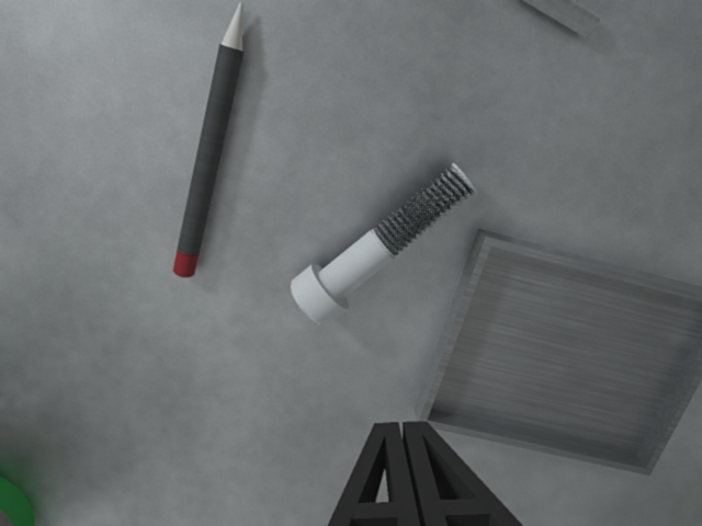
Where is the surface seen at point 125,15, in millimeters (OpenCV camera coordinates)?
(-87, -96, 211)

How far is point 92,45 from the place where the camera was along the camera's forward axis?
0.214 m

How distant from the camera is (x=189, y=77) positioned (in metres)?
0.219

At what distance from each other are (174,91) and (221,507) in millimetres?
210

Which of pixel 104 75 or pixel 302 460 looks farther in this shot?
pixel 302 460

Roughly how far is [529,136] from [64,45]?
0.191 meters

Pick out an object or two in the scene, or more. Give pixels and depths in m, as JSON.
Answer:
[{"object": "bolt", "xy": [375, 250], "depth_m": 0.224}, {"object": "tray", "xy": [564, 355], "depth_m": 0.261}, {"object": "pen", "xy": [210, 147], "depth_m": 0.219}]

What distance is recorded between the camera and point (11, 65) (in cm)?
21.6

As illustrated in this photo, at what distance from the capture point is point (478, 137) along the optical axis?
0.230 metres

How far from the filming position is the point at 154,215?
0.237 m

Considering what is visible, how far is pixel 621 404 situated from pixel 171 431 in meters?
0.224

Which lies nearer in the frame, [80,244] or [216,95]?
[216,95]

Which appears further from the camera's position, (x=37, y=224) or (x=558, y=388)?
(x=558, y=388)

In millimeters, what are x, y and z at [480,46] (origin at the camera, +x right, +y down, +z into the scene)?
(52, -86, 218)

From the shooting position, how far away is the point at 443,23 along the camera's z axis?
21.5 centimetres

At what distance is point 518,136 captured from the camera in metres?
0.230

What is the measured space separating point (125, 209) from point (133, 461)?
0.132m

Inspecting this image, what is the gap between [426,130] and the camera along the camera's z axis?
0.749 feet
